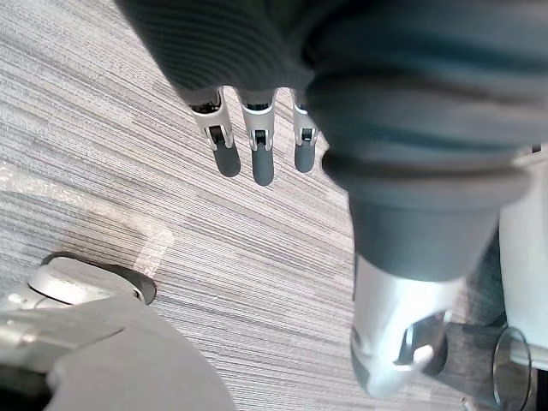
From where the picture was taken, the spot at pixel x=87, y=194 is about 45.6 cm away.
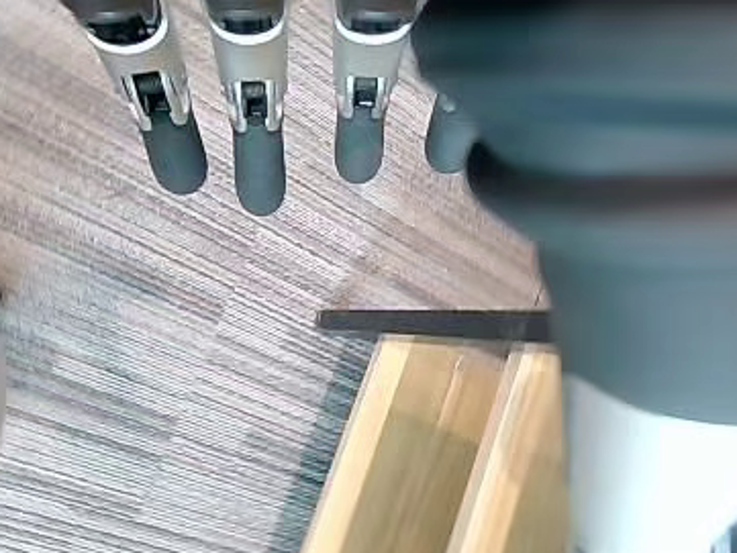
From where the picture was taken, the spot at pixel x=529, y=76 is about 5.6 cm away.
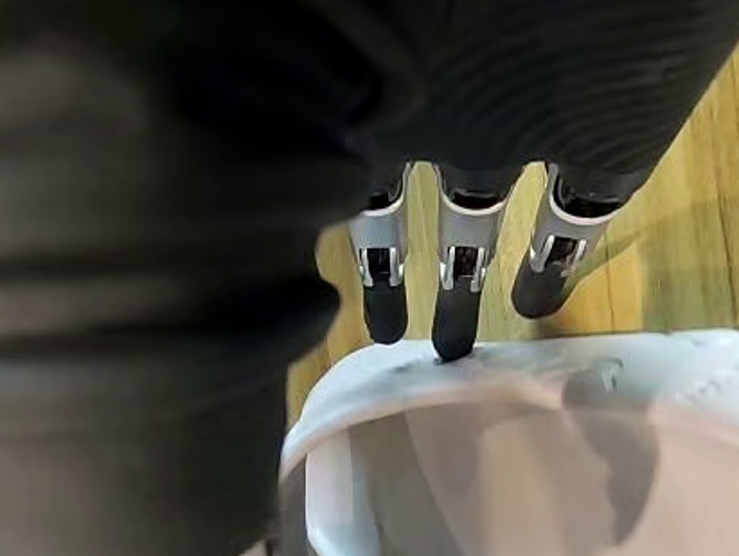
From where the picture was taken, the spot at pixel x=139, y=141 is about 4.1 cm away.
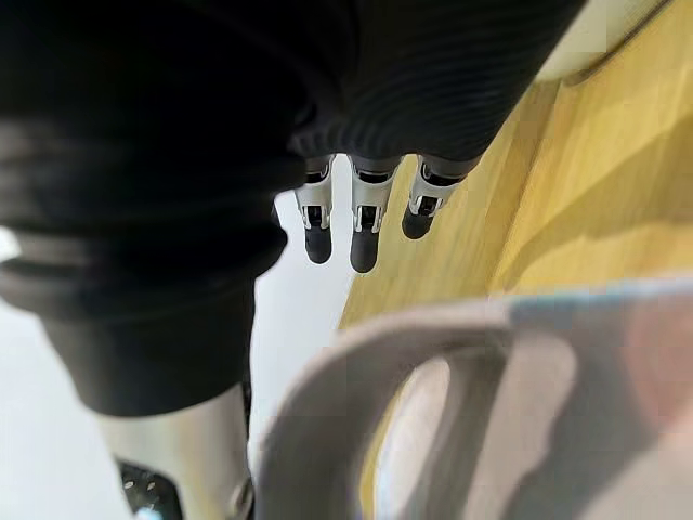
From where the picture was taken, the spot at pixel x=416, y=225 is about 13.9 cm away.
